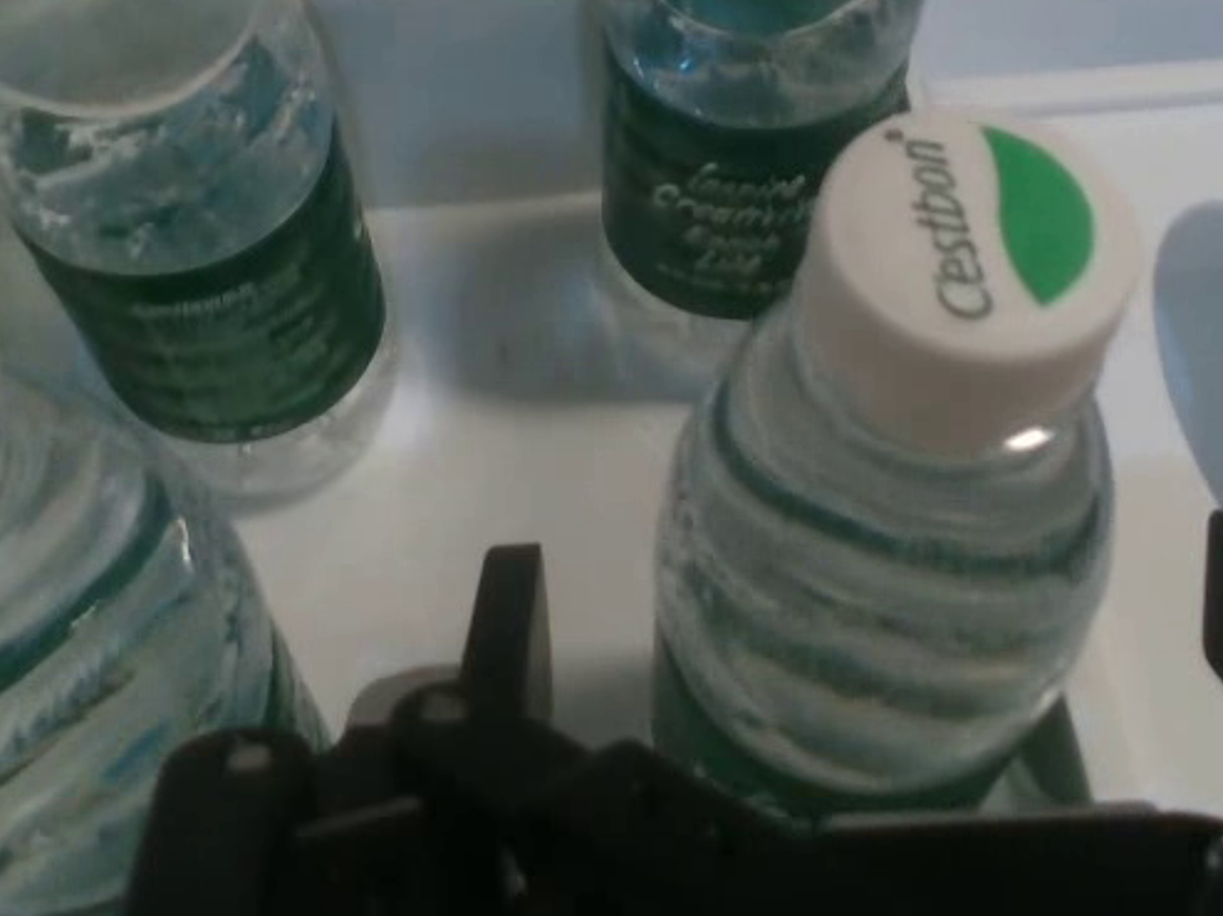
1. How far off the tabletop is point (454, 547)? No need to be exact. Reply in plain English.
It's 0.00 m up.
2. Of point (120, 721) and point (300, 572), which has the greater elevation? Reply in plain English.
Point (120, 721) is higher.
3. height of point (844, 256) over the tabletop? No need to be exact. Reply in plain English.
Its height is 0.18 m.
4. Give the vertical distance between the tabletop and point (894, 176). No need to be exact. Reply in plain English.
Its height is 0.19 m.
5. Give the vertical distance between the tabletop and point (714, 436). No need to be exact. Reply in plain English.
It's 0.14 m up.
